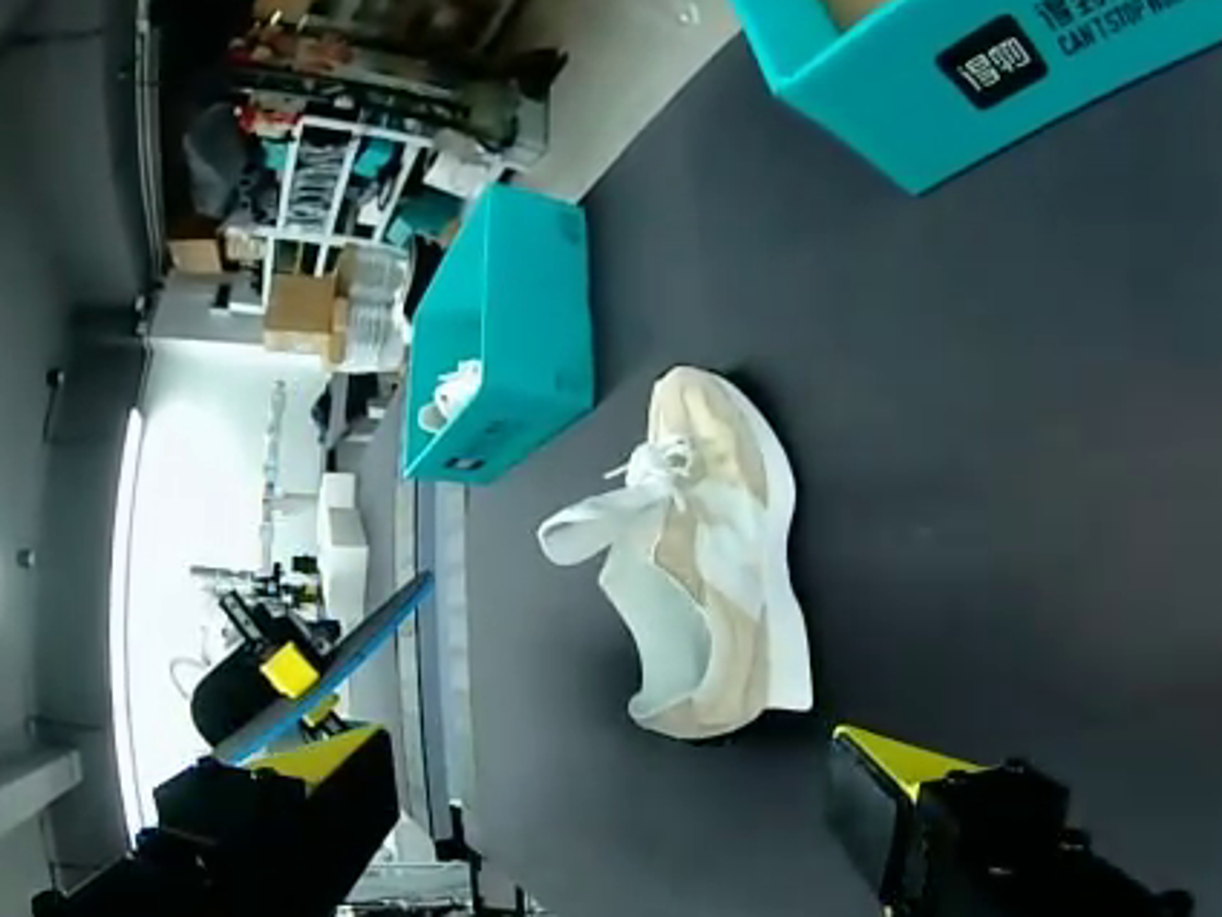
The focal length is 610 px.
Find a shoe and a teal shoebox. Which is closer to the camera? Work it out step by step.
Shoe: pixel (693, 534), depth ≈ 38.9 cm
Teal shoebox: pixel (935, 59), depth ≈ 21.4 cm
Depths: 21.4 < 38.9
Answer: teal shoebox
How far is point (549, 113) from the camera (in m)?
2.951
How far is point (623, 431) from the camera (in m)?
0.634
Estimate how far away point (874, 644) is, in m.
0.360
